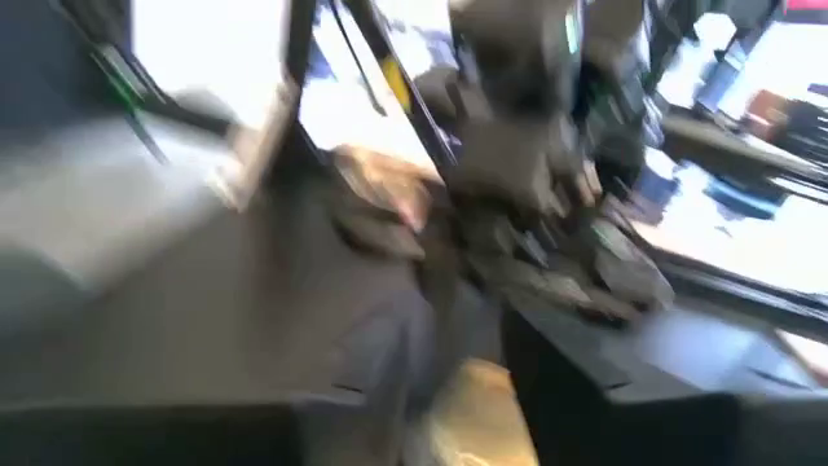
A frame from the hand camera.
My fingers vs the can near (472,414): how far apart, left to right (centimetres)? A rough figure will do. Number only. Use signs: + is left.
-2
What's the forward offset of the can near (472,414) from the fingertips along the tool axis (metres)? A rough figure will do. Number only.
0.10
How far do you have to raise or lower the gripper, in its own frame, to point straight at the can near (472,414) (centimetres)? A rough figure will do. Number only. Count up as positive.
-14
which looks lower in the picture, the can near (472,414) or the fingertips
the can near (472,414)
